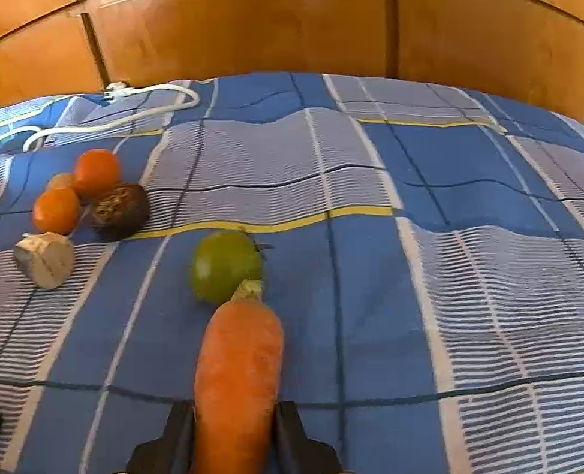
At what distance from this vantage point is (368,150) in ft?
0.857

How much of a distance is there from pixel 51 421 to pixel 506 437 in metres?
0.176

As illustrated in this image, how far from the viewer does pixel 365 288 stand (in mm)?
165

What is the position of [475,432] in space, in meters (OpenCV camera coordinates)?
(0.068, 0.063, 0.105)

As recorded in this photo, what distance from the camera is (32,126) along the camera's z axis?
0.399 meters

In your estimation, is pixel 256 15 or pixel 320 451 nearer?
pixel 320 451

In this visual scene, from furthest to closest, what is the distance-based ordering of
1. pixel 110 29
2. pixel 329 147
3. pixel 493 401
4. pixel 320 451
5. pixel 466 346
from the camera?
pixel 110 29 → pixel 329 147 → pixel 466 346 → pixel 493 401 → pixel 320 451

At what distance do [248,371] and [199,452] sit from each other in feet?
0.096

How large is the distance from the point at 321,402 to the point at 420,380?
0.039 m

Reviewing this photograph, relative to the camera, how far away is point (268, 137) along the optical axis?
290 millimetres

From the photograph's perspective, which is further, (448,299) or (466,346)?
(448,299)

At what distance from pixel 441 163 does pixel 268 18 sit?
0.965 ft

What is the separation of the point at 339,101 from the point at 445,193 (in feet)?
0.563

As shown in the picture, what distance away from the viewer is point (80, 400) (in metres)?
0.119

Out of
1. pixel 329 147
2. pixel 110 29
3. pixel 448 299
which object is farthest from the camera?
pixel 110 29

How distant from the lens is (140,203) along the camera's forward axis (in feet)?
0.682

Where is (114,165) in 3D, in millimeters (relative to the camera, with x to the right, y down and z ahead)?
(-124, -56, 241)

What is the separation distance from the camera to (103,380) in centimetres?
12.7

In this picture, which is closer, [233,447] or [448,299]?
[233,447]

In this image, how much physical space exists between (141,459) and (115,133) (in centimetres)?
32.0

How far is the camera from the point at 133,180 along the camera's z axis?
0.848 feet

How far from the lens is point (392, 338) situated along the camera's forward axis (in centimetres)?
14.2

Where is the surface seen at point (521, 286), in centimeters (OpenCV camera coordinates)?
(12.3, 1.9, 16.8)
